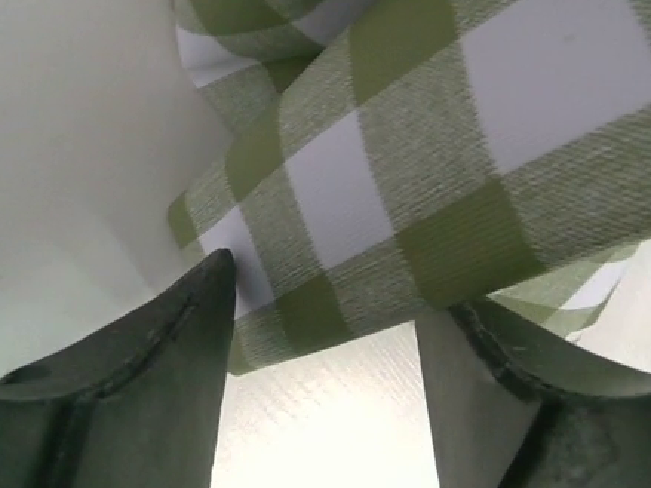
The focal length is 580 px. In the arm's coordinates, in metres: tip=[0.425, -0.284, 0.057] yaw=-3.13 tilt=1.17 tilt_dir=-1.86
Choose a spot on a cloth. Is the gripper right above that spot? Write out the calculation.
Cloth: pixel (561, 85)
Spot straight below the gripper: (322, 265)
Gap right in the image: about -0.012 m, after correcting for the viewing angle (in raw pixels, the point is right of the landing spot)
Gap up in the image: about 0.020 m
Image right, in the arm's axes = (cos(yaw), sin(yaw)) = (cos(-3.13), sin(-3.13)) = (-1.000, -0.012)
Image up, in the arm's axes = (-sin(yaw), cos(yaw)) = (0.012, -1.000)
Move = gap right * image right + gap up * image up = -0.012 * (-1.000, -0.012) + 0.020 * (0.012, -1.000) = (0.012, -0.020) m
New position = tip + move = (0.425, -0.284) + (0.012, -0.020) = (0.437, -0.304) m
Length of the move = sqrt(0.012^2 + (-0.020)^2) = 0.023 m
Lined up (within 0.02 m)? 0.023 >= 0.02, so no
